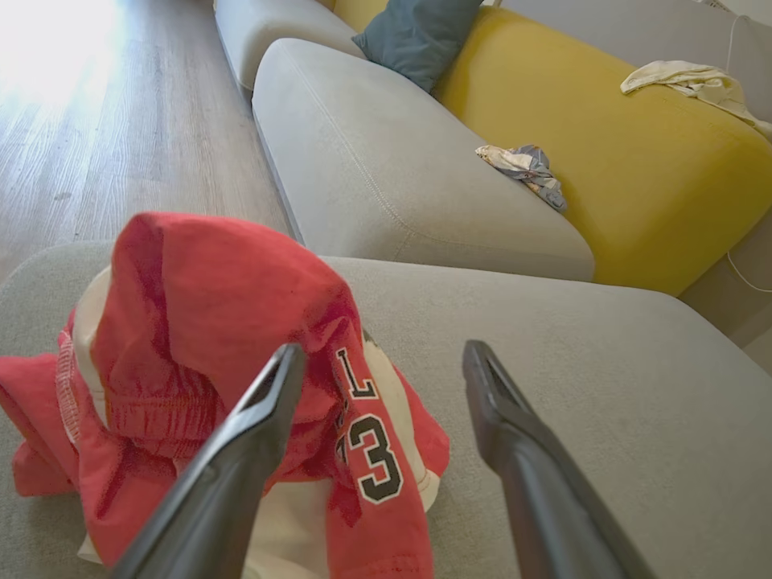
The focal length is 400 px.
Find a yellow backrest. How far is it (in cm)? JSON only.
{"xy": [666, 167], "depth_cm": 77.3}
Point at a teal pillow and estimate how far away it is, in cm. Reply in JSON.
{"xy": [412, 37], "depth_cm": 128.1}
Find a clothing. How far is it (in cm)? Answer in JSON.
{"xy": [702, 81], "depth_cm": 81.0}
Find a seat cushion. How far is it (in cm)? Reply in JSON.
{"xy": [398, 198], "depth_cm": 64.1}
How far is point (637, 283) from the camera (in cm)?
86.4
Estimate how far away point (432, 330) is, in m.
0.387
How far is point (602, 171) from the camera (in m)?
0.862
